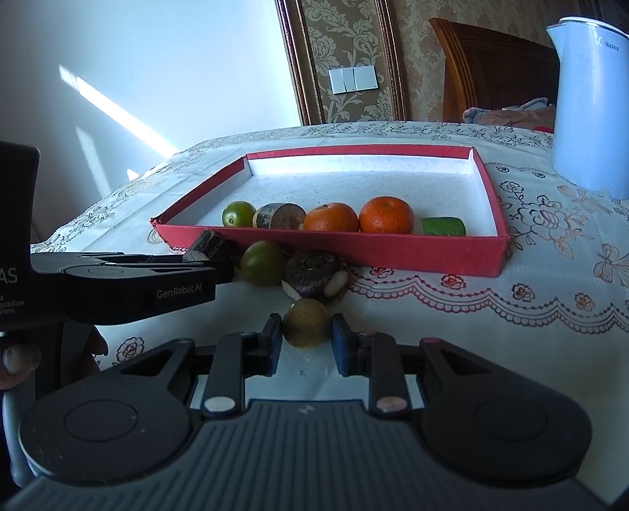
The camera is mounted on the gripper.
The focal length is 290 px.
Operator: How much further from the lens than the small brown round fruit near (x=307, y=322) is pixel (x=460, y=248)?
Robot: 35 millimetres
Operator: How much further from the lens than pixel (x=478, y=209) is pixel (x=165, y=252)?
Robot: 50 millimetres
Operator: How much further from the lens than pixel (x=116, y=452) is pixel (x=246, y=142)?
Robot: 634 millimetres
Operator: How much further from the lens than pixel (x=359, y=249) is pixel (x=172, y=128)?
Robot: 698 millimetres
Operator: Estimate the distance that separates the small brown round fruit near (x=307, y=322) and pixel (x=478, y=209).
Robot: 208 millimetres
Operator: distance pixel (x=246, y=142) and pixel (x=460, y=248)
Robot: 613 millimetres
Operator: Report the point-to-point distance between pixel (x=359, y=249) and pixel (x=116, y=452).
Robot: 183 millimetres
